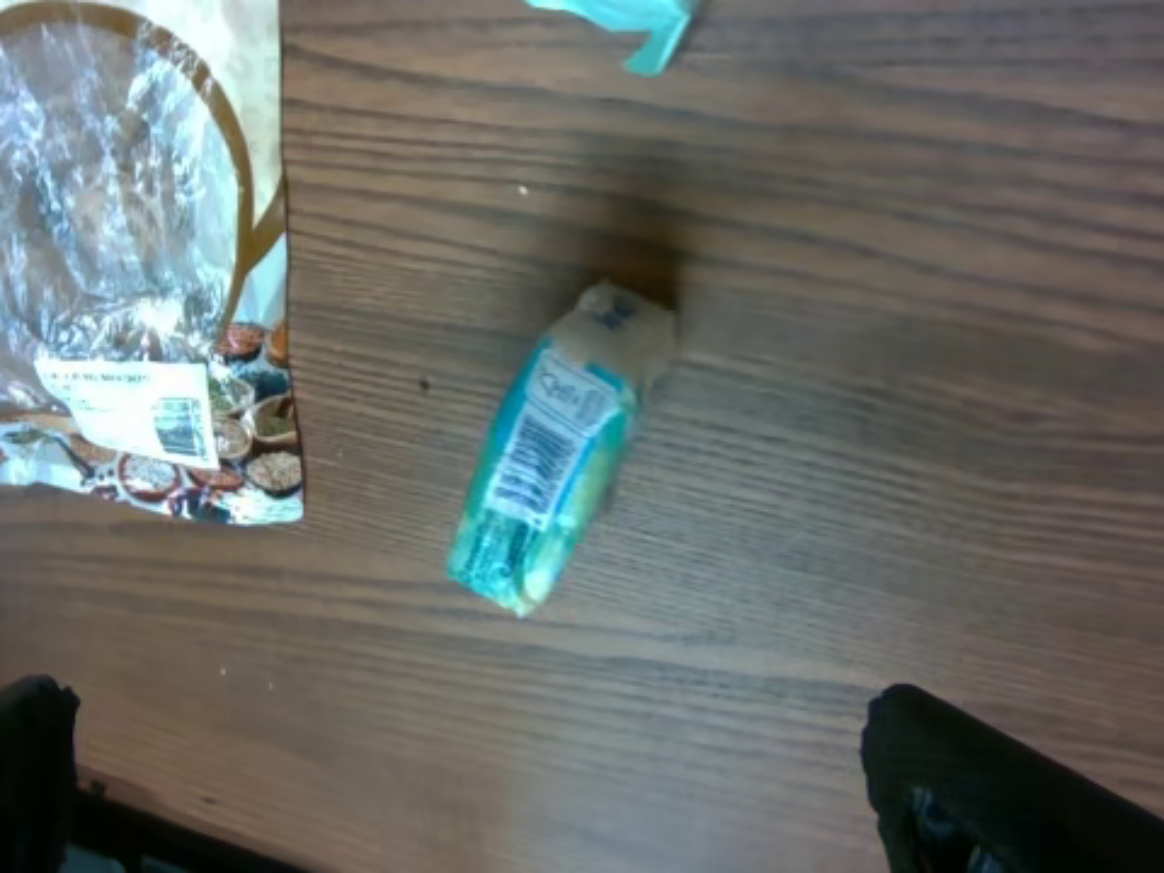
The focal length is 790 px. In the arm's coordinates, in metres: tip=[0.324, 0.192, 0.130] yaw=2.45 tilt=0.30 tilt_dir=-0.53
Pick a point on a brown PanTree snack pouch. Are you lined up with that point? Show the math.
Brown PanTree snack pouch: pixel (47, 132)
Where the gripper would land: (606, 425)
Error right in the image ≈ -0.160 m
Error up in the image ≈ 0.051 m
Image right, in the arm's axes = (cos(yaw), sin(yaw)) = (cos(2.45), sin(2.45)) = (-0.770, 0.638)
Image up, in the arm's axes = (-sin(yaw), cos(yaw)) = (-0.638, -0.770)
Move = error right × image right + error up × image up = -0.160 × (-0.770, 0.638) + 0.051 × (-0.638, -0.770) = (0.091, -0.141) m
Target = tip + move = (0.324, 0.192) + (0.091, -0.141) = (0.415, 0.051) m
Distance to move = √(0.091² + (-0.141)²) = 0.168 m
Lined up (within 0.02 m)? 0.168 ≥ 0.02, so no
